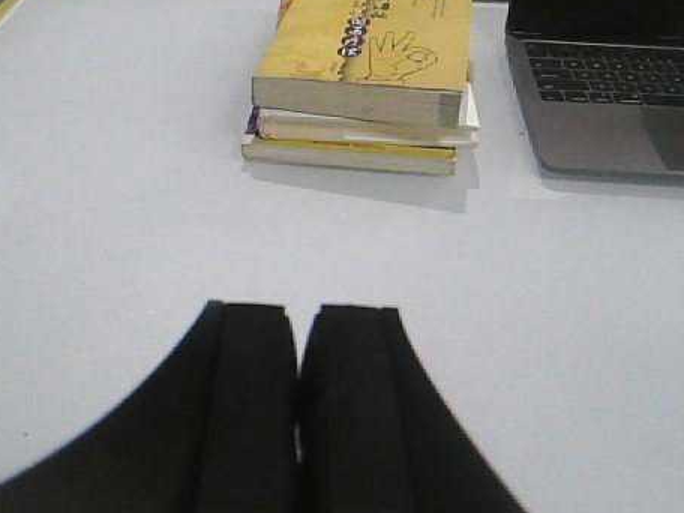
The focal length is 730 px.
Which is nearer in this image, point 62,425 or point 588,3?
point 62,425

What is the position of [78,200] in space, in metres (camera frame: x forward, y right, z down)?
(0.487, -0.177, -0.038)

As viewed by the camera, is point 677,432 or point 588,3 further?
point 588,3

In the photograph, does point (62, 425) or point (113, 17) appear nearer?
point (62, 425)

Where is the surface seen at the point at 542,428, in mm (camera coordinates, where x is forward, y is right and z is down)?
(379, 98, 84)

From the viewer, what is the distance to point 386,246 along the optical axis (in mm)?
470

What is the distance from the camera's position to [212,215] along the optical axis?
19.05 inches

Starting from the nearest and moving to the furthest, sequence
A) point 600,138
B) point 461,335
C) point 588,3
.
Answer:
point 461,335 → point 600,138 → point 588,3

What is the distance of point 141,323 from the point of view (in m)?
0.412

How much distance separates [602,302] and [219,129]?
29.7cm

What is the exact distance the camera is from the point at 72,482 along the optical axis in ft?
0.232

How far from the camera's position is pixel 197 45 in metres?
0.654

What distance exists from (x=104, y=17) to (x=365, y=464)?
69.8cm

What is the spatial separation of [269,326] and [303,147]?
41.9cm

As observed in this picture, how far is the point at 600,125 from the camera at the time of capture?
56.7 cm

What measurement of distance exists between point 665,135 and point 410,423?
1.764 ft

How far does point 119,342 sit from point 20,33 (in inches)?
15.68

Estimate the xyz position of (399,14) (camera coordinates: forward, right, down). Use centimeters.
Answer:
(57.0, 4.6, -19.1)

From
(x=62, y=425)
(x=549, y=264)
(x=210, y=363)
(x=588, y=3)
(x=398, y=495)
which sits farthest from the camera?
(x=588, y=3)

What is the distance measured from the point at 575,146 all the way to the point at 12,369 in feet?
1.325

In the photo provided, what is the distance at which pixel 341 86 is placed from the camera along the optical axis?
0.492 meters

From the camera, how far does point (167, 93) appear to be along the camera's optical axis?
1.942 ft

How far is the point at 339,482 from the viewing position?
7.7 centimetres
